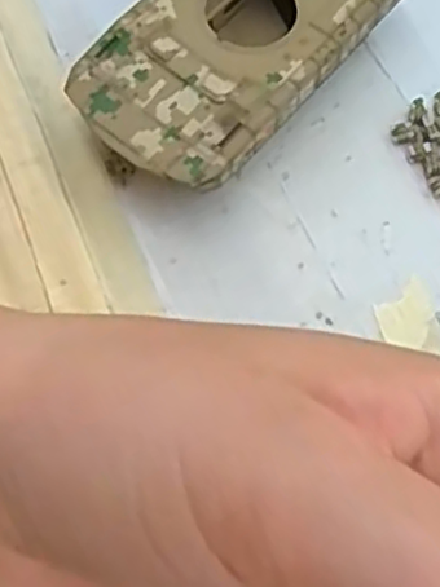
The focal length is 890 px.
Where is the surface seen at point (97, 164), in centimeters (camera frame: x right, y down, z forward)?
(-3.3, -3.5, 24.3)

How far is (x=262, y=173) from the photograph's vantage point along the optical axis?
0.24m

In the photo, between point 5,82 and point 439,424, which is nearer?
point 439,424

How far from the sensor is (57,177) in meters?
0.24

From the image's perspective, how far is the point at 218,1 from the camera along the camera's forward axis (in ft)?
0.79

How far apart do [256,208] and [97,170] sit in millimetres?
44

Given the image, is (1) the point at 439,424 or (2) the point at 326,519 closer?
(2) the point at 326,519

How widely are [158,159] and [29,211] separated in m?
0.04

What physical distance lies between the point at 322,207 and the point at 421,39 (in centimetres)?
6.5

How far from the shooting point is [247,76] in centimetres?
22.5

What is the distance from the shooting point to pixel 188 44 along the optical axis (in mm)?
231

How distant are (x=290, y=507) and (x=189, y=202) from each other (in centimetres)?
13.7

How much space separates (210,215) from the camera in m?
0.24

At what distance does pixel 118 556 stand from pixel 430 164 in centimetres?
14.8

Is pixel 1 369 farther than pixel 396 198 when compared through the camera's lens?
No

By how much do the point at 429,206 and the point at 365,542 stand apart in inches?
5.57

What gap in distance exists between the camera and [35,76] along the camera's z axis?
0.832ft

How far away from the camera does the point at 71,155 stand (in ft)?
0.79

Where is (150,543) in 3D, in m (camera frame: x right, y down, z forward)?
(-0.009, 0.033, 0.124)

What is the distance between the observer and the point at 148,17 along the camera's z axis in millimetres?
232

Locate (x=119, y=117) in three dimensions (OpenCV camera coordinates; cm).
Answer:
(-2.6, -4.5, 22.6)

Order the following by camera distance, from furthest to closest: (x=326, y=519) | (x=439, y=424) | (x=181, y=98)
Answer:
(x=181, y=98)
(x=439, y=424)
(x=326, y=519)

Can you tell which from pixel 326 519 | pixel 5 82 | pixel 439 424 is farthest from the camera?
pixel 5 82
